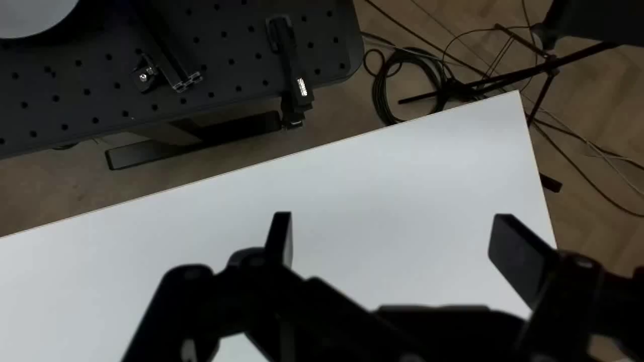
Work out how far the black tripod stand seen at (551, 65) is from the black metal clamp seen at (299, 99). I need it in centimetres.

Approximately 103.5 cm.

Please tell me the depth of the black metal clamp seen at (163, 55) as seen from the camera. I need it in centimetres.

Approximately 38.4 cm.

